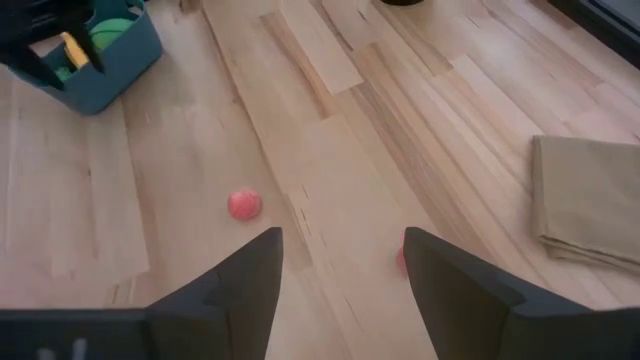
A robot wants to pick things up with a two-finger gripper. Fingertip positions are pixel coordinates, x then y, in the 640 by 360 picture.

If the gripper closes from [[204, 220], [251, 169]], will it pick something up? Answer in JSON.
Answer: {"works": false, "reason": "slips"}

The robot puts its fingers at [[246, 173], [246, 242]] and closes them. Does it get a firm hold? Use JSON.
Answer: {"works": true}

